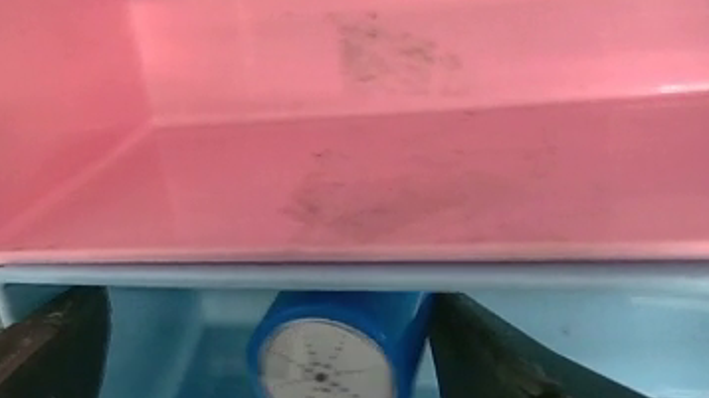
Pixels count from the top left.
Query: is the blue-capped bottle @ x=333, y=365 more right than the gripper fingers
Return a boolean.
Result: true
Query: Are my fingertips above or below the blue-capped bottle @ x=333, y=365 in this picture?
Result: The fingertips appear above the blue-capped bottle @ x=333, y=365 in the picture.
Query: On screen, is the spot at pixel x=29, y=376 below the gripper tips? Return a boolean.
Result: True.
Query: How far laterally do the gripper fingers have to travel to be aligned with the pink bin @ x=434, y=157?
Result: Roughly 1.2 in right.
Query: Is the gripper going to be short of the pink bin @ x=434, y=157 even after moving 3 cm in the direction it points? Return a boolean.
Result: false
